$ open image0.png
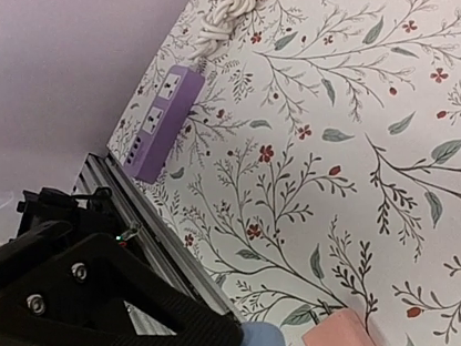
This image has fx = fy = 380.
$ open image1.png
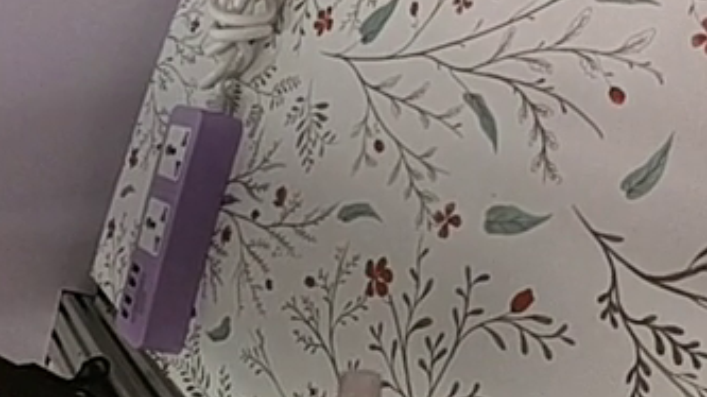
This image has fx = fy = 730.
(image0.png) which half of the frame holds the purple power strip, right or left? left
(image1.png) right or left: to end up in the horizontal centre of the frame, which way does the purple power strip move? right
